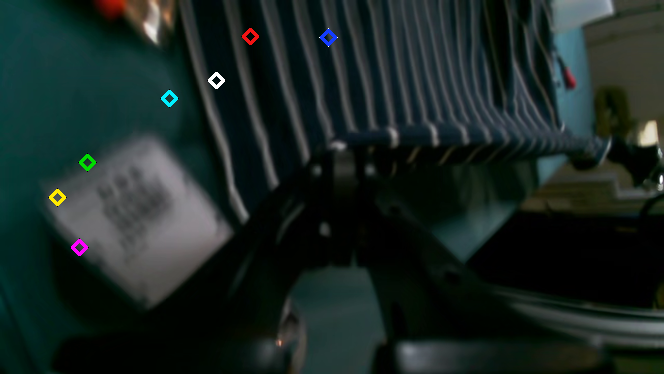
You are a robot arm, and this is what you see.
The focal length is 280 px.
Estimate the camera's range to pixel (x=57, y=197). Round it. Seen from the camera, pixel (x=57, y=197) lies at a depth of 4 inches.
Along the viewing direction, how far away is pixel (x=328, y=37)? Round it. The picture puts pixel (x=328, y=37) at a depth of 8 inches.
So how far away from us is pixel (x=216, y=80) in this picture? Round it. From the lens, pixel (x=216, y=80) is about 6 inches away.
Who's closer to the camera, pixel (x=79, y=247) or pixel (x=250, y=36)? Comparing pixel (x=79, y=247) and pixel (x=250, y=36), the smaller distance from the camera belongs to pixel (x=79, y=247).
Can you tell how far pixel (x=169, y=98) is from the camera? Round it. Pixel (x=169, y=98) appears at a camera distance of 5 inches.
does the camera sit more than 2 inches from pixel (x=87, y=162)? yes
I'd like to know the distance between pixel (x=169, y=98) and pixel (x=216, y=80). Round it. A string stretched from pixel (x=169, y=98) to pixel (x=216, y=80) would measure 1 inch.
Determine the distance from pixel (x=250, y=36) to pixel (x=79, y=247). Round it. Measured point to point, pixel (x=250, y=36) and pixel (x=79, y=247) are 5 inches apart.
